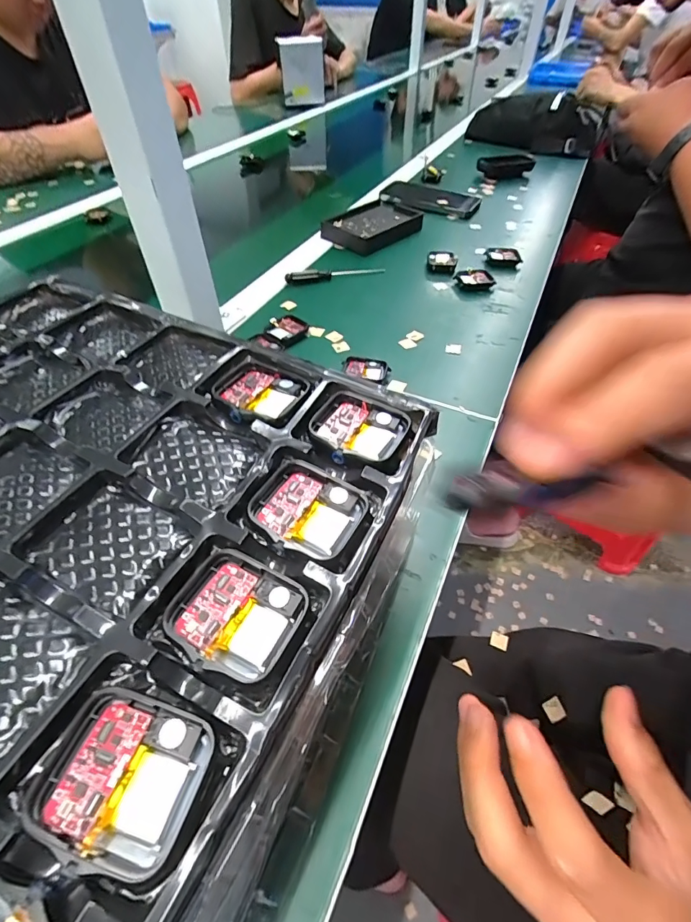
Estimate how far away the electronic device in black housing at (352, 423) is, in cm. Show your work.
Endpoints: (314, 415), (398, 448)
Real span ≈ 4.3 cm
Span in pixels = √((398 − 314)² + (448 − 415)²) = 90 px
Focal length ≈ 430 px
Distance = focal length × real span ÷ span in pixels = 430 × 4.3 ÷ 90 = 20.5 cm
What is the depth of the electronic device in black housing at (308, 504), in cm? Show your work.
Endpoints: (261, 488), (353, 535)
Real span ≈ 4.2 cm
Span in pixels = √((353 − 261)² + (535 − 488)²) = 103 px
Distance = focal length × real span ÷ span in pixels = 430 × 4.2 ÷ 103 = 17.5 cm
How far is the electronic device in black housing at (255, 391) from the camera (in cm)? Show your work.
Endpoints: (224, 376), (293, 413)
Real span ≈ 4.0 cm
Span in pixels = √((293 − 224)² + (413 − 376)²) = 78 px
Distance = focal length × real span ÷ span in pixels = 430 × 4.0 ÷ 78 = 22.1 cm
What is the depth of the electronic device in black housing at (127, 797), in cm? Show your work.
Endpoints: (154, 700), (77, 874)
Real span ≈ 5.3 cm
Span in pixels = √((154 − 77)² + (874 − 700)²) = 190 px
Distance = focal length × real span ÷ span in pixels = 430 × 5.3 ÷ 190 = 12.0 cm
